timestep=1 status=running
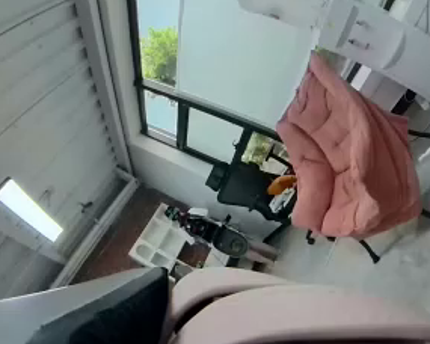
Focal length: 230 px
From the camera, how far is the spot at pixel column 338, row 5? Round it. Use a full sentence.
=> Measured from the camera, the spot at pixel column 338, row 5 is 1.0 m away.
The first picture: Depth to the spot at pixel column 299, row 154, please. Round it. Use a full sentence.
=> The distance between the camera and the spot at pixel column 299, row 154 comes out to 1.5 m.
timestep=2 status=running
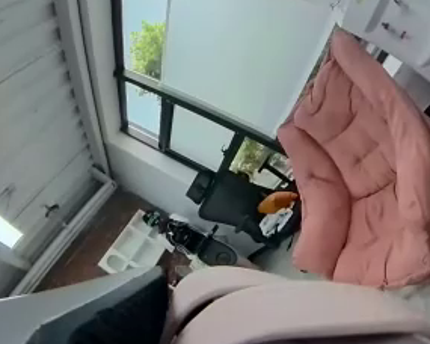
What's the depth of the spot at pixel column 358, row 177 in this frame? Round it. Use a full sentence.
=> From the viewpoint of this photo, the spot at pixel column 358, row 177 is 1.0 m away.
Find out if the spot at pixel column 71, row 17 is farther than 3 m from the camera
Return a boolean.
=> false
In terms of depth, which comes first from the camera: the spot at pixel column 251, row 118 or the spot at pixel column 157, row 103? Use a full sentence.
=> Comparing the spot at pixel column 251, row 118 with the spot at pixel column 157, row 103, the nearer to the camera is the spot at pixel column 251, row 118.
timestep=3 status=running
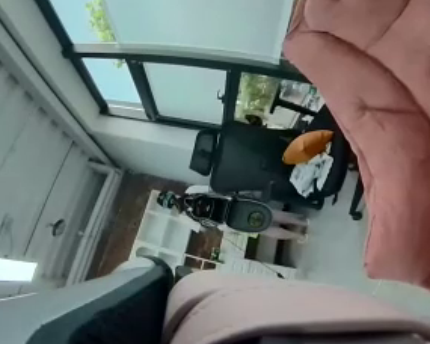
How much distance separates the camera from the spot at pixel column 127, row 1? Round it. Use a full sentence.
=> From the look of it, the spot at pixel column 127, row 1 is 1.3 m from the camera.
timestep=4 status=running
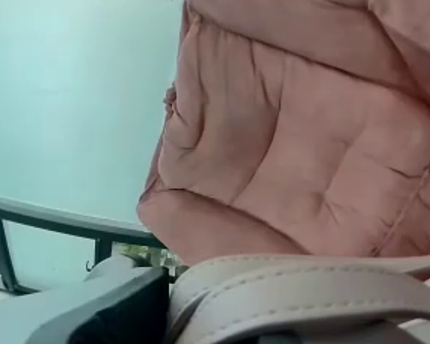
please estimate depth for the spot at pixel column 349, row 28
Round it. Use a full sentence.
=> From the lens, the spot at pixel column 349, row 28 is about 0.3 m away.
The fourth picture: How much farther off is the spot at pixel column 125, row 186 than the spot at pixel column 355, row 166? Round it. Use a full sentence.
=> The distance from the camera to the spot at pixel column 125, row 186 exceeds that to the spot at pixel column 355, row 166 by 1.0 m.
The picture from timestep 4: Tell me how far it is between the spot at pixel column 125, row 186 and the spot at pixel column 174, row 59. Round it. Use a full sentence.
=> The distance separating the spot at pixel column 125, row 186 and the spot at pixel column 174, row 59 is roughly 0.8 m.
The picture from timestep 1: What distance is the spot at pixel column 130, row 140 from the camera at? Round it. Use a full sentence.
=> The depth of the spot at pixel column 130, row 140 is 3.5 m.
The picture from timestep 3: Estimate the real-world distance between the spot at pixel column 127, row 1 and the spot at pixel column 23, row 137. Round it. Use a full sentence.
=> The estimated distance from the spot at pixel column 23, row 137 to the spot at pixel column 127, row 1 is 1.7 m.
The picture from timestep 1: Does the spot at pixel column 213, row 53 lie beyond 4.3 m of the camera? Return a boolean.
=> false
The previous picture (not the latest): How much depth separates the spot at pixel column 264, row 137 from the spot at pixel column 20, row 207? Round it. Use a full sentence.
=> With the spot at pixel column 264, row 137 set to zero depth, the spot at pixel column 20, row 207 sits at 0.3 m.
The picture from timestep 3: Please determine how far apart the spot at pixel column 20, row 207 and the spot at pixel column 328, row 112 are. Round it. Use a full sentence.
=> The direct distance between the spot at pixel column 20, row 207 and the spot at pixel column 328, row 112 works out to 2.9 m.
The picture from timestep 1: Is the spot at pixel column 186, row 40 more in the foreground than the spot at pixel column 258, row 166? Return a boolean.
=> true
